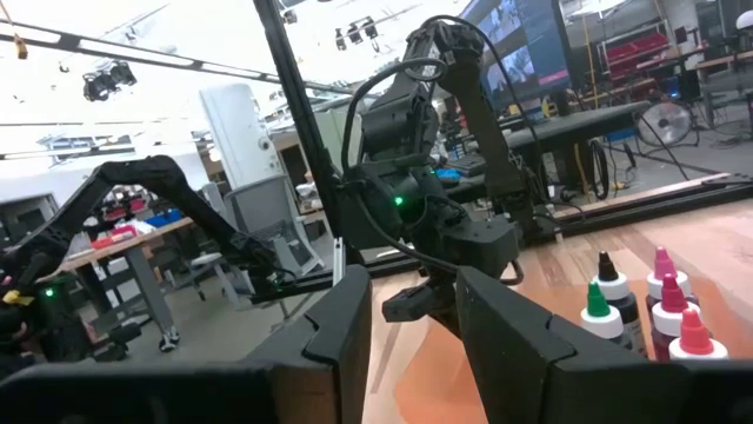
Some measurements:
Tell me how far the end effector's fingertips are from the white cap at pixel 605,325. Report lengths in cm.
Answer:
around 23.7 centimeters
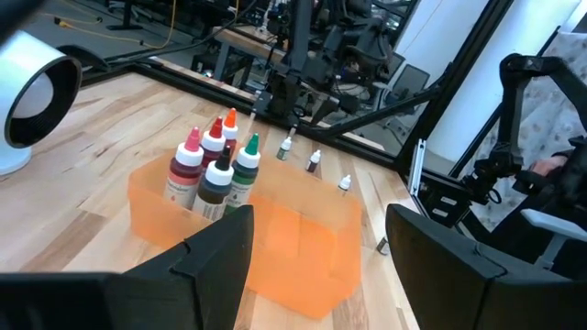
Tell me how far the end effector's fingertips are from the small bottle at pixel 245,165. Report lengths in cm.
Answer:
around 27.3 centimeters
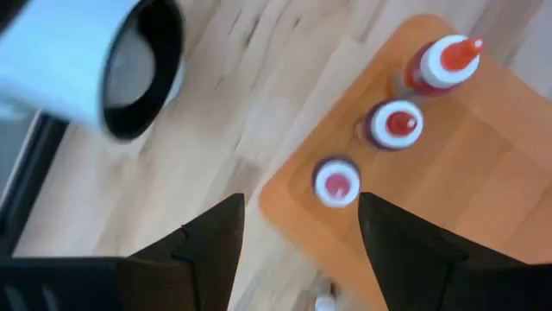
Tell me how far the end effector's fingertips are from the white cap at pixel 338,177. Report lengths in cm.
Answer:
around 6.3 centimeters
